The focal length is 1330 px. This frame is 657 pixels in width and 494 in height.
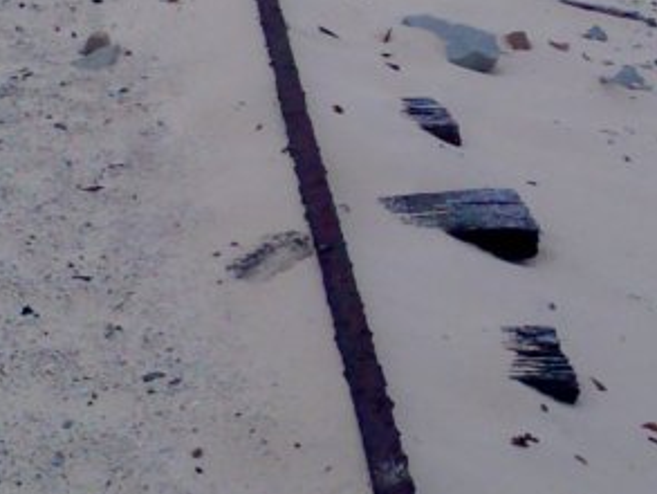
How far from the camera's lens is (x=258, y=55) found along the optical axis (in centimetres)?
422

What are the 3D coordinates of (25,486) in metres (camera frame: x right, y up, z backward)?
(-0.63, -0.49, -2.78)

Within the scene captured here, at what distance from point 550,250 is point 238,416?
118cm

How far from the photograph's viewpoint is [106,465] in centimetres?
285

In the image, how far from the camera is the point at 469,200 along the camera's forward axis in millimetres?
3717

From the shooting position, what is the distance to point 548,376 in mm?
3178

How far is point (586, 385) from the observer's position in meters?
3.28

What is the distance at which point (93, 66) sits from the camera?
434 cm

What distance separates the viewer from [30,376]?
3.06 meters

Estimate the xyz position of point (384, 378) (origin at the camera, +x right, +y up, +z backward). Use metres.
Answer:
(0.12, -0.27, -2.84)

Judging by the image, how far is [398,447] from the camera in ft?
8.53

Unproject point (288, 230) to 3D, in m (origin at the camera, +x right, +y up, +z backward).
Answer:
(-0.11, 0.05, -3.51)

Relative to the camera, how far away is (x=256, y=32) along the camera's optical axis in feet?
14.2

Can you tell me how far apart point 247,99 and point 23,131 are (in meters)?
0.69

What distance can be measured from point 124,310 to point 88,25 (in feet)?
5.34
